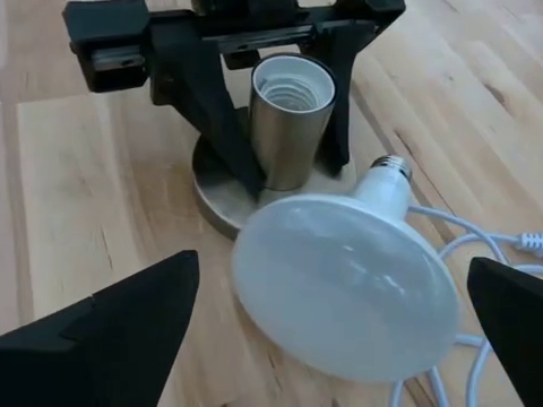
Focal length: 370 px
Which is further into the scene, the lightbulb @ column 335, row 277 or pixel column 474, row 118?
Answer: Pixel column 474, row 118
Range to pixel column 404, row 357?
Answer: 14.5 cm
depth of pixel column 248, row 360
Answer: 18.6 cm
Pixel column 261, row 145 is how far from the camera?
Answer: 19.7 cm
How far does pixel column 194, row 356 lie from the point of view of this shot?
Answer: 18.6 cm
